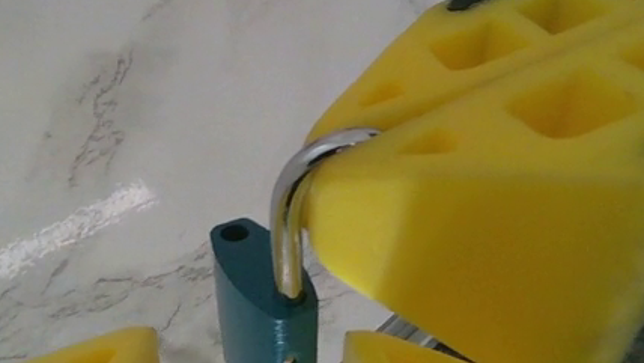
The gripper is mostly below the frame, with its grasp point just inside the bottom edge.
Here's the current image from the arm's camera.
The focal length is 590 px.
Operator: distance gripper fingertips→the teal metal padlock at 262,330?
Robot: approx 1.4 cm
